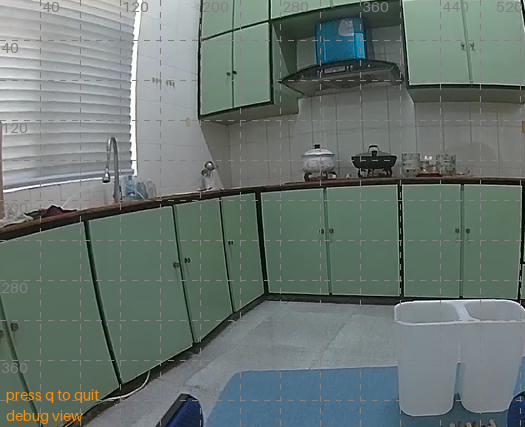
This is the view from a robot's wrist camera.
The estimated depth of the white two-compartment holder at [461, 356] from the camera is 0.3 metres.
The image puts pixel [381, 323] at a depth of 1.9 metres.
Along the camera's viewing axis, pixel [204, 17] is 2.7 metres out.
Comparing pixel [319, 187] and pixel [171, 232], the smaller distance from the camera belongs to pixel [171, 232].
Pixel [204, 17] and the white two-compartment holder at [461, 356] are 3.1 metres apart.
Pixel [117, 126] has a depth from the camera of 2.2 metres.
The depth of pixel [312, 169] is 2.6 metres.
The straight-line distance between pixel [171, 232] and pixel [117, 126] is 0.9 metres.
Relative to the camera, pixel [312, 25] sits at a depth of 2.6 metres.
